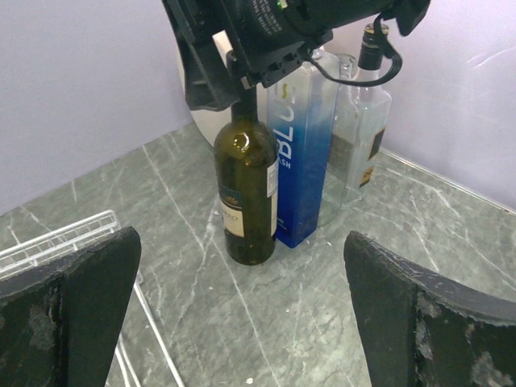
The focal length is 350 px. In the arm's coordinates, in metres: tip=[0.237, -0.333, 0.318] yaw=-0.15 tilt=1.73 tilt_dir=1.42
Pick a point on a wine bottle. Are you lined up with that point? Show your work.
Wine bottle: pixel (245, 190)
Going straight down, the gripper lands: below the image
Gap right in the image ≈ -0.008 m
Gap up in the image ≈ 0.201 m
Image right, in the arm's axes = (cos(yaw), sin(yaw)) = (cos(-0.15), sin(-0.15)) = (0.989, -0.149)
Image up, in the arm's axes = (-sin(yaw), cos(yaw)) = (0.149, 0.989)
Move = gap right × image right + gap up × image up = -0.008 × (0.989, -0.149) + 0.201 × (0.149, 0.989) = (0.022, 0.200) m
Goal = tip + move = (0.237, -0.333) + (0.022, 0.200) = (0.259, -0.133) m
Distance to move = √(0.022² + 0.200²) = 0.201 m
Lined up (within 0.02 m)? 0.201 ≥ 0.02, so no
